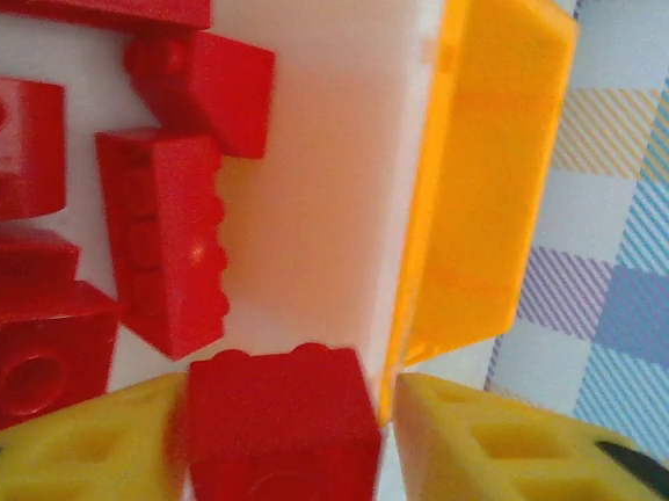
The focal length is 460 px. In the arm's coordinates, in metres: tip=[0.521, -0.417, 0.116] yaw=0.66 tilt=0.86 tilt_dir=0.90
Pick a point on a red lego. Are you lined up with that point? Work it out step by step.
Red lego: pixel (281, 426)
Going straight down, the gripper lands at: (104, 289)
Gap right in the picture ≈ -0.015 m (measured in the arm's xy plane; from this camera angle, the point appears right of the landing spot)
Gap up in the picture ≈ 0.008 m (measured in the arm's xy plane; from this camera angle, the point appears below the landing spot)
Picture right, in the arm's axes = (cos(yaw), sin(yaw)) = (cos(0.66), sin(0.66)) = (0.790, 0.613)
Picture up, in the arm's axes = (-sin(yaw), cos(yaw)) = (-0.613, 0.790)
Move = gap right * picture right + gap up * picture up = -0.015 * (0.790, 0.613) + 0.008 * (-0.613, 0.790) = (-0.017, -0.003) m
Goal = tip + move = (0.521, -0.417) + (-0.017, -0.003) = (0.504, -0.420) m
Length of the move = sqrt((-0.017)^2 + (-0.003)^2) = 0.017 m
Lined up (within 0.02 m)? 0.017 < 0.02, so yes
